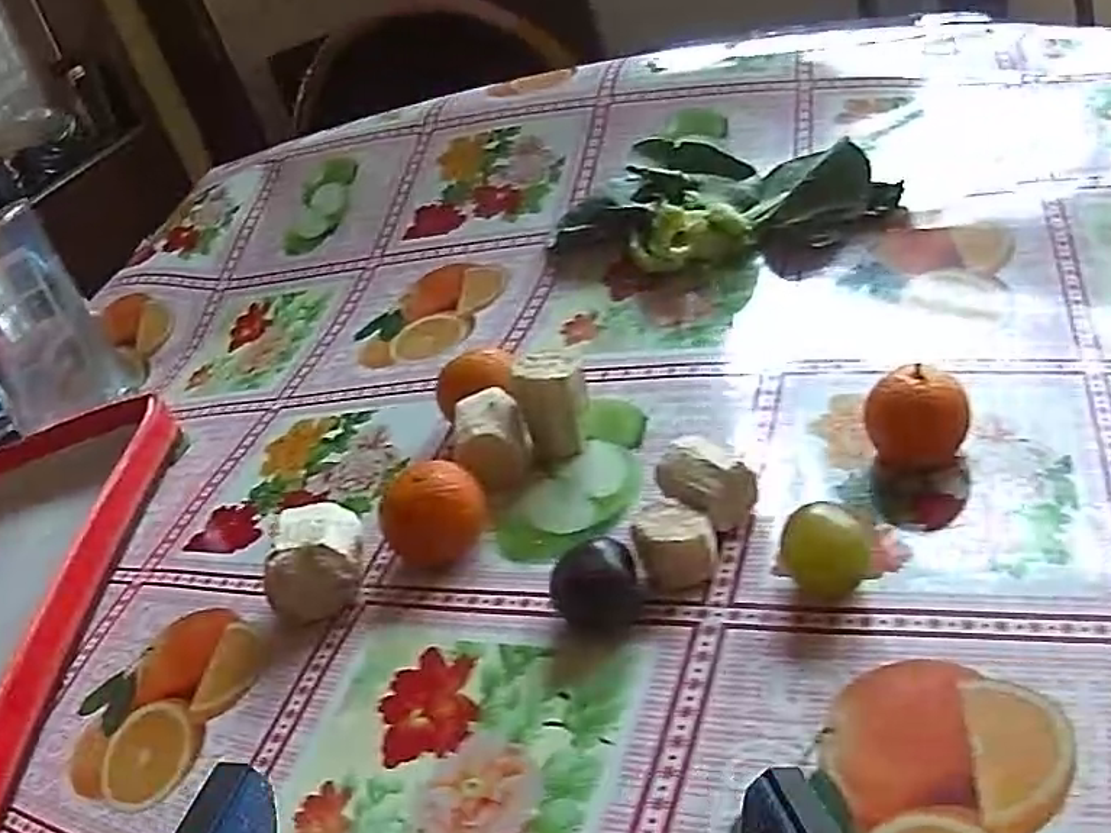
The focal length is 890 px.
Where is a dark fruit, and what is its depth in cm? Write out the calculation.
Location: (596, 580)
Edge pixels: (550, 595), (640, 578)
Apparent size = √((640 − 550)² + (595 − 578)²) = 92 px
Physical size ≈ 2.7 cm
Depth = focal length × physical size ÷ apparent size = 890 × 2.7 ÷ 92 = 26.1 cm
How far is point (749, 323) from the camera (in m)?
0.35
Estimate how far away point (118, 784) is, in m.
0.28
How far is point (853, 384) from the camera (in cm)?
30.6
